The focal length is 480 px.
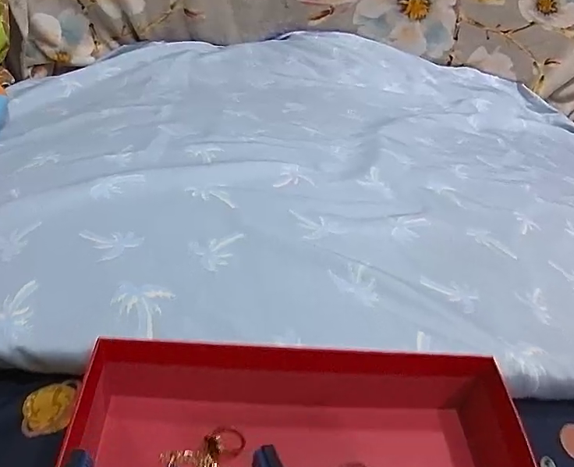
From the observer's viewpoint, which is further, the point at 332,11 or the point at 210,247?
the point at 332,11

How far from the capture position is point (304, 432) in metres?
0.264

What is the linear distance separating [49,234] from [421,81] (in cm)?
76.8

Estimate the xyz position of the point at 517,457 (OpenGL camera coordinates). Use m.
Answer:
(0.134, -0.111, -0.223)

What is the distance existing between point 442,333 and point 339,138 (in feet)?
1.128

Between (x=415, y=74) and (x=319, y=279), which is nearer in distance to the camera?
(x=319, y=279)

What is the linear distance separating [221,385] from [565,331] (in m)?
0.275

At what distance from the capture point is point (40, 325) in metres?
0.265

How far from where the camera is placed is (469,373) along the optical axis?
0.279 metres

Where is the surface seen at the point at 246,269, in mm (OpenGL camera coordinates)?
(-28, -25, -339)

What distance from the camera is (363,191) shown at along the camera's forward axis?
0.471m

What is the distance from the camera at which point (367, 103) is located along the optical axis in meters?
0.752

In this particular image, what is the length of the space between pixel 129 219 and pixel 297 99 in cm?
43.1

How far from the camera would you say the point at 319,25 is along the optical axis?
944mm

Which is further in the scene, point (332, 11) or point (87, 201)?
point (332, 11)

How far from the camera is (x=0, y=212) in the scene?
0.362 metres

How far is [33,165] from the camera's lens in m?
0.450

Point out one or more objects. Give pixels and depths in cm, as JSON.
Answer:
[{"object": "red box", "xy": [502, 397], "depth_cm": 25.3}]
